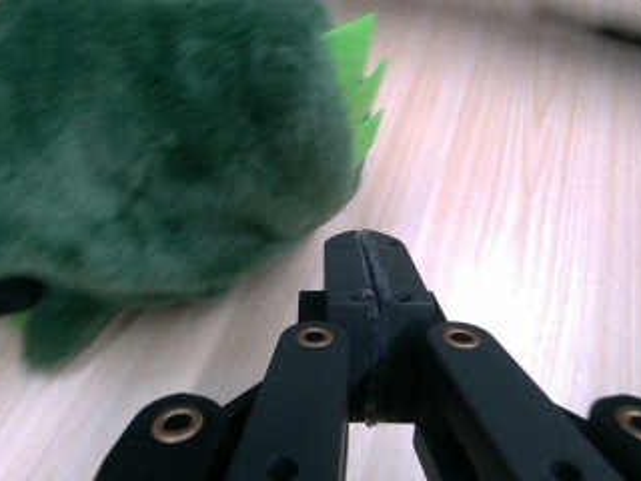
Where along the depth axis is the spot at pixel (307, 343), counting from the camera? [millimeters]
Along the camera's viewing axis, the spot at pixel (307, 343) is 70 mm out.

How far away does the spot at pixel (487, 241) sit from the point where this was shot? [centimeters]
The z-distance from the camera to the spot at pixel (487, 241) is 17.4 cm.

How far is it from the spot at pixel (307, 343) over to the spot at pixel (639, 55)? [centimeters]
A straight line from the spot at pixel (307, 343) to the spot at pixel (639, 55) would be 29.4 cm long.

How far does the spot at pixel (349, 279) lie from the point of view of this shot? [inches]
In this image, the depth of the spot at pixel (349, 279) is roughly 3.4 in.

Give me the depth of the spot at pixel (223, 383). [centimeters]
The spot at pixel (223, 383) appears at a camera distance of 13.6 cm.

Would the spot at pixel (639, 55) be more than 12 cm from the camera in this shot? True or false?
true

